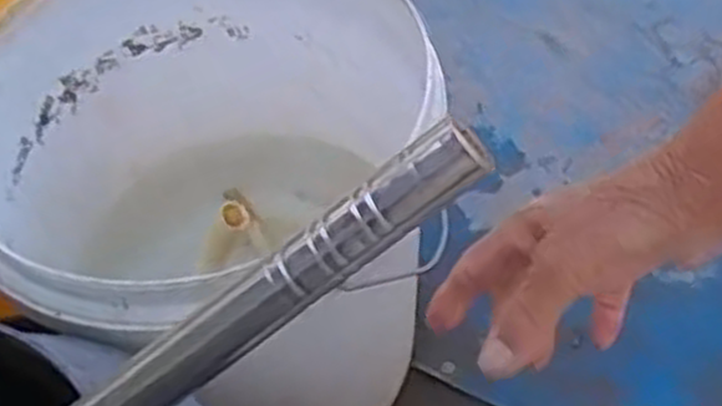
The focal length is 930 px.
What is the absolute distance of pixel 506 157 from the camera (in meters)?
0.987

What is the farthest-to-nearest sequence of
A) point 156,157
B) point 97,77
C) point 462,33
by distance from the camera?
point 462,33, point 156,157, point 97,77

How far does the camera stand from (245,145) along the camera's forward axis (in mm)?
862

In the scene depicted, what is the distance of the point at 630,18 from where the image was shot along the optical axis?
3.710 ft

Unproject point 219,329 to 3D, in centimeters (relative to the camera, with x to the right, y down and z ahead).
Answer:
(-5.0, 4.5, 34.8)

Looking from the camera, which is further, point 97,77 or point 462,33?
point 462,33

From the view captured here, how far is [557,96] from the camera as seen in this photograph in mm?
1053

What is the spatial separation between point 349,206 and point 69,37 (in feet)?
1.472

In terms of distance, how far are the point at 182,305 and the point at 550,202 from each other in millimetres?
224

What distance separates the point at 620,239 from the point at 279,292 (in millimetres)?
139

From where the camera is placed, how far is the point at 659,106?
3.345ft

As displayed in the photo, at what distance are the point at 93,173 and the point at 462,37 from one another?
494 millimetres

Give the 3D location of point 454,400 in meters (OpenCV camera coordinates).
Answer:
(0.088, 0.181, 0.868)

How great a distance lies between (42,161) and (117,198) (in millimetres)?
92

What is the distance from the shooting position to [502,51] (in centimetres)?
109.9

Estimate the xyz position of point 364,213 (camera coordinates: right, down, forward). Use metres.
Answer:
(0.001, 0.003, 0.324)

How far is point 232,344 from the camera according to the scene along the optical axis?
0.348 metres

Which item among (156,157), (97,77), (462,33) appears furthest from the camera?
(462,33)

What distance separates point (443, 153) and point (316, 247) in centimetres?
5.7

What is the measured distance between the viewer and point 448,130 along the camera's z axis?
1.011 ft

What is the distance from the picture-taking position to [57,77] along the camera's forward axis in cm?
71.8
